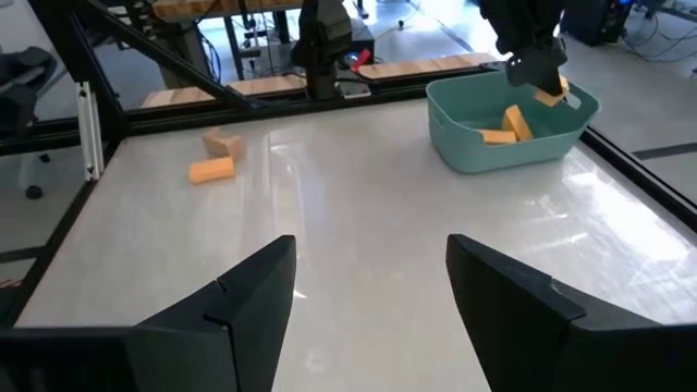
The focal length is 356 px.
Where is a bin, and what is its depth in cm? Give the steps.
Position in the image: (479, 154)
Edges: (429, 129), (595, 99)
Size in pixels = sqrt((595 - 429)^2 + (129 - 99)^2) = 169 px
Actual size ≈ 21.6 cm
Depth = focal length * actual size / size in pixels = 356 * 21.6 / 169 = 45.5 cm
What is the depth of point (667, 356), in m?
0.044
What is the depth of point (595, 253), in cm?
36.8
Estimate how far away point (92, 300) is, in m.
0.360
